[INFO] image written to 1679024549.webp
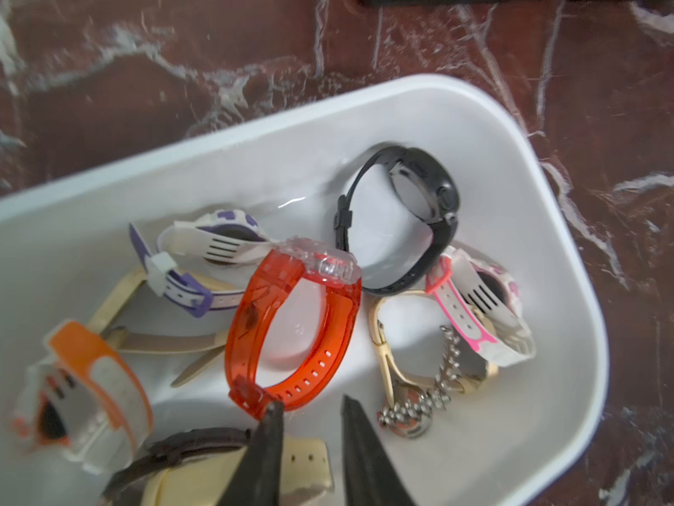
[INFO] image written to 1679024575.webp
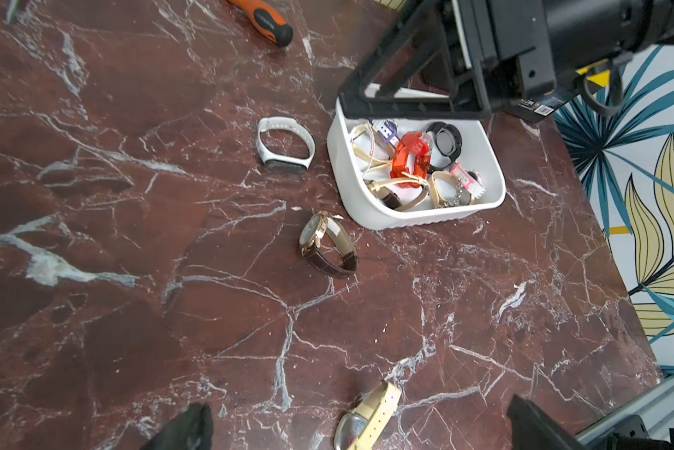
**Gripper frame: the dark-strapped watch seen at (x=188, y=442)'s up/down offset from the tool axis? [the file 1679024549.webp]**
That's 4.3 cm down, gripper frame.

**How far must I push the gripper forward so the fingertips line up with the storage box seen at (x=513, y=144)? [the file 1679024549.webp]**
That'd be 7.7 cm.

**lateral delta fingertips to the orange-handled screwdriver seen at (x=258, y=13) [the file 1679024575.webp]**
Estimate: 12.5 cm to the left.

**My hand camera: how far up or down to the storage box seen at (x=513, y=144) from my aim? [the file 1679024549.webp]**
Jog 7.0 cm up.

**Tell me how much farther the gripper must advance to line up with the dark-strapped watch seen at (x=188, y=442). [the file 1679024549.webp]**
1.6 cm more.

